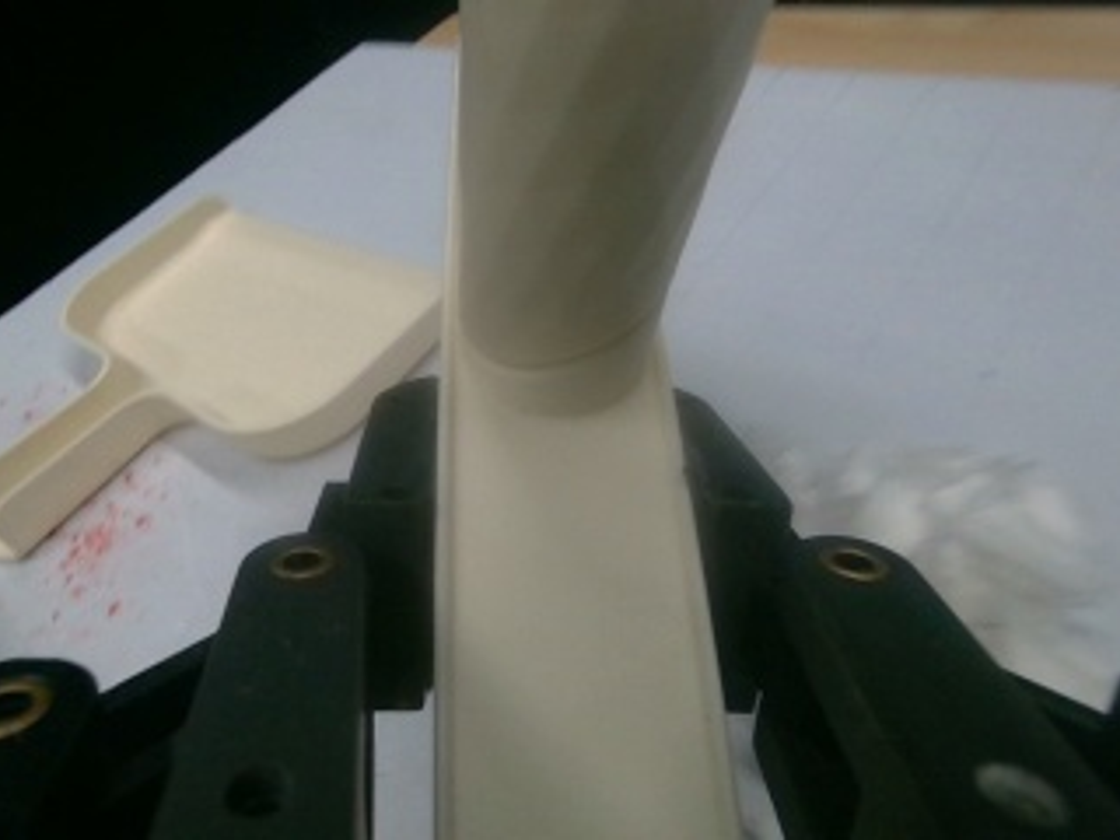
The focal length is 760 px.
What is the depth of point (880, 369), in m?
0.213
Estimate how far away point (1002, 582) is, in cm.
16.7
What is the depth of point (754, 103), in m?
0.321
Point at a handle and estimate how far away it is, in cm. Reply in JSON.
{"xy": [15, 498], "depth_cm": 24.6}
